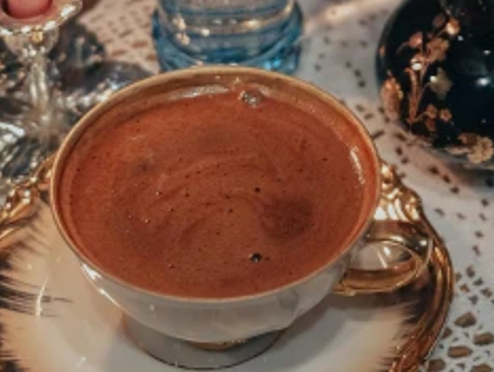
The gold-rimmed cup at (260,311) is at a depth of 51 cm.
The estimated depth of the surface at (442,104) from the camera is 58 cm.
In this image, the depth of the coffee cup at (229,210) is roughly 53 cm.
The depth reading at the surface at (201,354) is 53 cm.
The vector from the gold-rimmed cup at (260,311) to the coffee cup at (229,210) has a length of 3 cm.
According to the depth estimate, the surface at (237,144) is 55 cm from the camera.
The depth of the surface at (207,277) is 52 cm.
